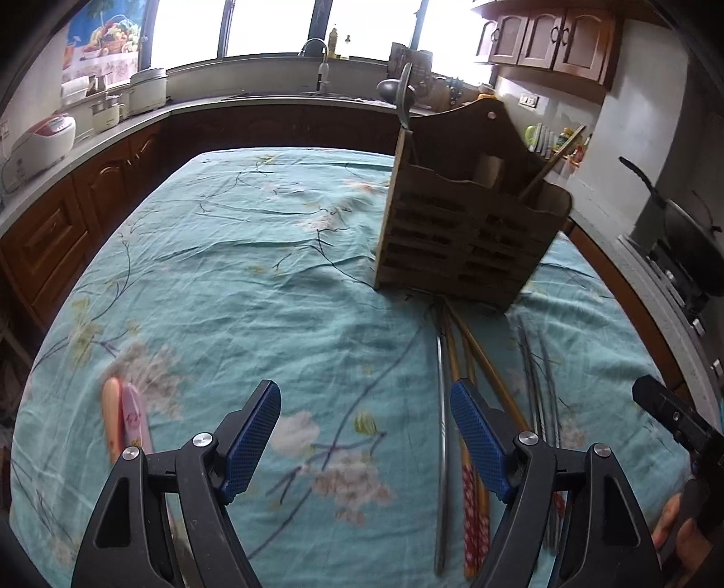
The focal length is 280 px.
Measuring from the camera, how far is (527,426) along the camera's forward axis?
0.565 feet

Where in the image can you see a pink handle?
[134,414]

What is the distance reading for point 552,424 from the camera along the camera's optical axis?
6.97 inches

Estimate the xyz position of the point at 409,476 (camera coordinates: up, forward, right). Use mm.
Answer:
(-99, 143, 26)

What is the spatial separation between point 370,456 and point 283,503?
5.9 centimetres

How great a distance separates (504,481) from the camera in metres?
0.061

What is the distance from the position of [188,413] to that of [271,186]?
323mm

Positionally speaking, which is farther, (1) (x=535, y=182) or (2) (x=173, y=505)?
(1) (x=535, y=182)

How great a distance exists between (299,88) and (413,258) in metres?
1.782

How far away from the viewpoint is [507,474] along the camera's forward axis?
6.2 centimetres

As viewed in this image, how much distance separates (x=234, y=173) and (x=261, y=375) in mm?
364

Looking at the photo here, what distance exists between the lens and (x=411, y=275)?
0.236 m

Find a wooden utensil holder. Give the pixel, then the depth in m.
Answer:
[466,240], 0.205 m

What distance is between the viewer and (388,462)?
14.8 cm

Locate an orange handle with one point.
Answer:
[111,414]

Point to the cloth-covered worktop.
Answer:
[235, 272]

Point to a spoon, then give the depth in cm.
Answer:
(398, 97), 15.6 cm

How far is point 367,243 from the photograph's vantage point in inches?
11.30

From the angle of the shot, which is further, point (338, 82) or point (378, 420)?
point (338, 82)

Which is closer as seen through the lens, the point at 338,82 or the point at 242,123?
the point at 242,123

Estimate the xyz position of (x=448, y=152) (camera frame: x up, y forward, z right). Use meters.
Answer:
(0.133, 0.203, 0.070)

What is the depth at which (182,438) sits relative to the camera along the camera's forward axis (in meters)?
0.130
